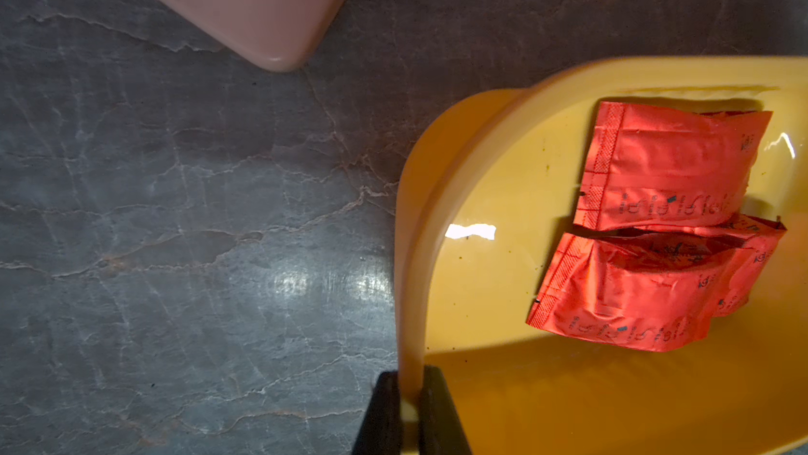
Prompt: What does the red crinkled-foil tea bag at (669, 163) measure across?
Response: 48 mm

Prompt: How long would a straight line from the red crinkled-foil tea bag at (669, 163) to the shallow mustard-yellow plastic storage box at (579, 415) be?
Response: 118 mm

